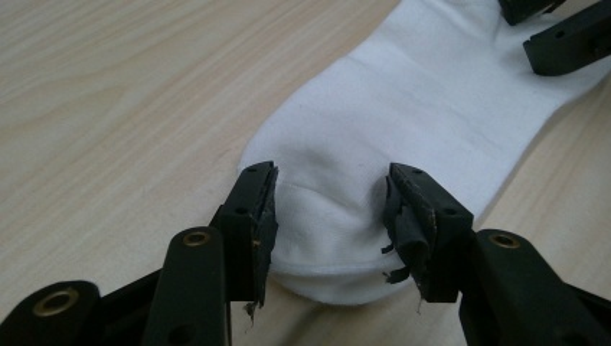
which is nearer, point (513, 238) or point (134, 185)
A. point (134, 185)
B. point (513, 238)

B.

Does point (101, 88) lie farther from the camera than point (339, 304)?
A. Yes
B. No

A.

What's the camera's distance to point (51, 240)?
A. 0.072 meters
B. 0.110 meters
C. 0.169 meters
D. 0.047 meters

B.

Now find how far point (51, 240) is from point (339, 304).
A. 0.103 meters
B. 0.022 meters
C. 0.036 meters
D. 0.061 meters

A.

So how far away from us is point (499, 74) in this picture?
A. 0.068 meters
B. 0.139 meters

B.

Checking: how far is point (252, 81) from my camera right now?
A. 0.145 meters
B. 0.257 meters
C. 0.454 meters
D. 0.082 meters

A.

